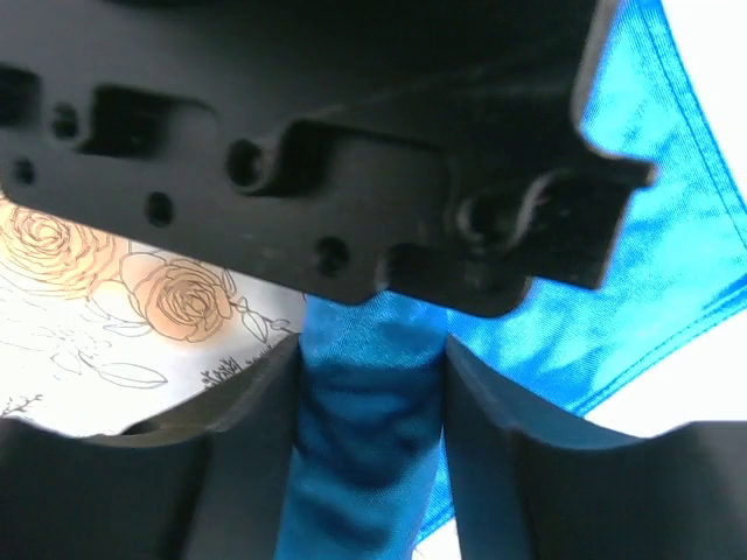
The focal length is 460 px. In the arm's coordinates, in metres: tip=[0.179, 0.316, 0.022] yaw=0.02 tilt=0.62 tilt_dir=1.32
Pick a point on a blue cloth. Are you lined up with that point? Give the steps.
Blue cloth: at (364, 473)
Where the gripper would land if it went straight down: (369, 344)
Gap right in the picture: about -0.007 m
Gap up in the picture: about -0.026 m
Picture right, in the arm's axes = (cos(yaw), sin(yaw)) = (cos(0.02), sin(0.02)) = (1.000, 0.020)
Picture up, in the arm's axes = (-sin(yaw), cos(yaw)) = (-0.020, 1.000)
Move = gap right * picture right + gap up * picture up = -0.007 * (1.000, 0.020) + (-0.026) * (-0.020, 1.000) = (-0.006, -0.026) m
New position = tip + move = (0.179, 0.316) + (-0.006, -0.026) = (0.173, 0.290) m
Length of the move = sqrt((-0.006)^2 + (-0.026)^2) = 0.027 m
Lined up (within 0.02 m)? 0.027 >= 0.02, so no
